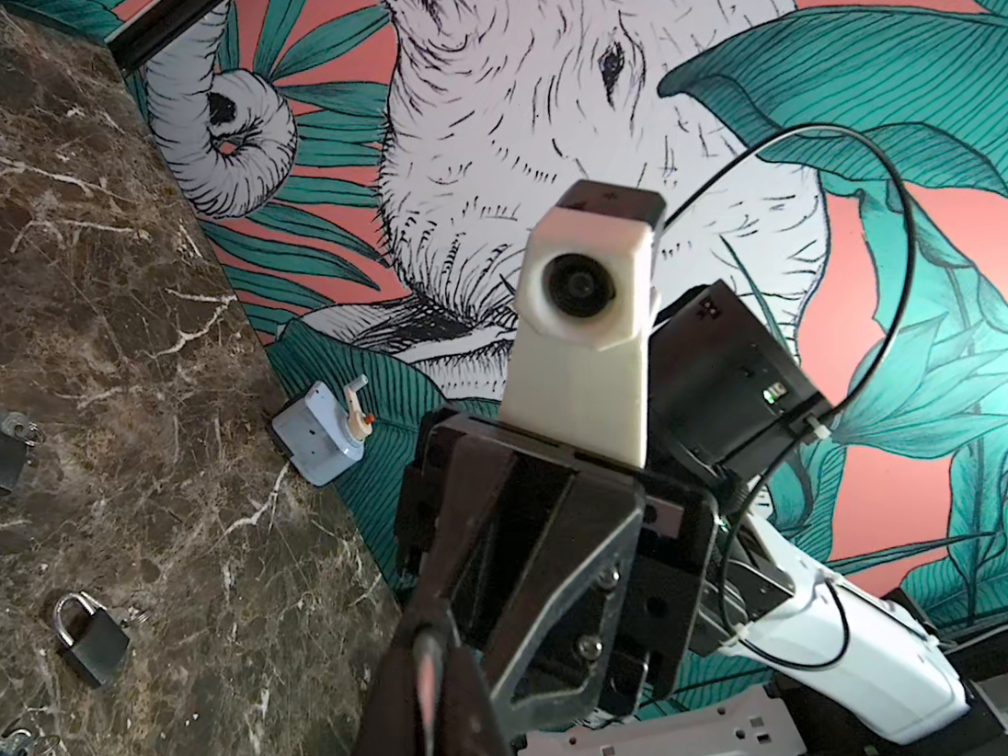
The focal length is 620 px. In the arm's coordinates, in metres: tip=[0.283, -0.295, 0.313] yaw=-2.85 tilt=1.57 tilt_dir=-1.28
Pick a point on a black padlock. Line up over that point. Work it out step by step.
Black padlock: at (95, 651)
Going straight down, the gripper lands: below the image
Gap right in the image ≈ 0.096 m
Gap up in the image ≈ 0.184 m
Image right, in the arm's axes = (cos(yaw), sin(yaw)) = (cos(-2.85), sin(-2.85)) = (-0.958, -0.287)
Image up, in the arm's axes = (-sin(yaw), cos(yaw)) = (0.287, -0.958)
Move = gap right × image right + gap up × image up = 0.096 × (-0.958, -0.287) + 0.184 × (0.287, -0.958) = (-0.039, -0.204) m
Target = tip + move = (0.283, -0.295) + (-0.039, -0.204) = (0.244, -0.499) m
Distance to move = √((-0.039)² + (-0.204)²) = 0.208 m
Lined up before the move (within 0.02 m)? 0.208 ≥ 0.02, so no
